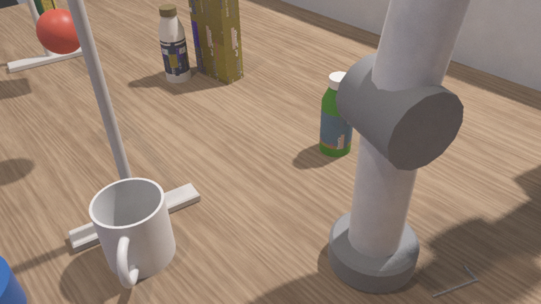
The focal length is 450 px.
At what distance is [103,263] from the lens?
1.667 feet

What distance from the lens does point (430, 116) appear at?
1.136 ft

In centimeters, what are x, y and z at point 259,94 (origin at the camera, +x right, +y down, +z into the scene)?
(-2.0, -10.3, 80.2)

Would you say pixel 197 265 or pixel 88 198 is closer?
pixel 197 265

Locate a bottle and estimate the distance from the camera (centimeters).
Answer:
[173, 45], 79.8 centimeters

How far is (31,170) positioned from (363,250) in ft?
1.582

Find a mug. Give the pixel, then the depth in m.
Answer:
(137,237), 0.454 m

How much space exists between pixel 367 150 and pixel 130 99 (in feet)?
1.757

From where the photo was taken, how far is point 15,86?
2.782 ft

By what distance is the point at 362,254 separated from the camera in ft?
1.526

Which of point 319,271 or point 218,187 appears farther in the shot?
point 218,187

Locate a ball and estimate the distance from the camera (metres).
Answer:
(57, 31), 0.546 metres

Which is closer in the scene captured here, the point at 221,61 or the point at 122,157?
the point at 122,157

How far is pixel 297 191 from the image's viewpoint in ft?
1.955

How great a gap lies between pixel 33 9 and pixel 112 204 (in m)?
0.564

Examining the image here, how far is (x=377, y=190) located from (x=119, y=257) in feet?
0.826

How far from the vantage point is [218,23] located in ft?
2.517

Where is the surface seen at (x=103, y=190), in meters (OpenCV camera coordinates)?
(-0.181, 0.042, 0.486)

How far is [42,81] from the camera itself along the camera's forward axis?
0.863 m

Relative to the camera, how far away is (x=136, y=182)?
50.2cm

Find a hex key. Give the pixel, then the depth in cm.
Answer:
(459, 286), 46.9 cm
